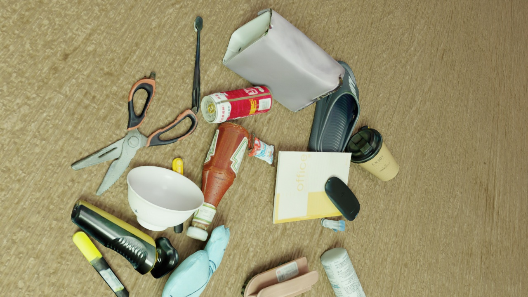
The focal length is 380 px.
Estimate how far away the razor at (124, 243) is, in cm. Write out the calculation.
Opposite edges: (70, 215), (177, 264)
Physical size parallel to the image plane ≈ 17.1 cm
Size in pixels = √((177 − 70)² + (264 − 215)²) = 118 px
Distance from the camera = focal length × physical size / size in pixels = 380 × 17.1 / 118 = 55.1 cm
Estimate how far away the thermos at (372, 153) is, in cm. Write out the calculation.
Opposite edges: (362, 127), (391, 179)
Physical size parallel to the image plane ≈ 14.3 cm
Size in pixels = √((391 − 362)² + (179 − 127)²) = 60 px
Distance from the camera = focal length × physical size / size in pixels = 380 × 14.3 / 60 = 90.6 cm
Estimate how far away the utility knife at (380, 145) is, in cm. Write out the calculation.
Opposite edges: (362, 126), (370, 159)
Physical size parallel to the image plane ≈ 8.8 cm
Size in pixels = √((370 − 362)² + (159 − 126)²) = 34 px
Distance from the camera = focal length × physical size / size in pixels = 380 × 8.8 / 34 = 98.4 cm
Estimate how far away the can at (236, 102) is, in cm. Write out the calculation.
Opposite edges: (201, 111), (271, 94)
Physical size parallel to the image plane ≈ 13.4 cm
Size in pixels = √((271 − 201)² + (111 − 94)²) = 72 px
Distance from the camera = focal length × physical size / size in pixels = 380 × 13.4 / 72 = 70.7 cm
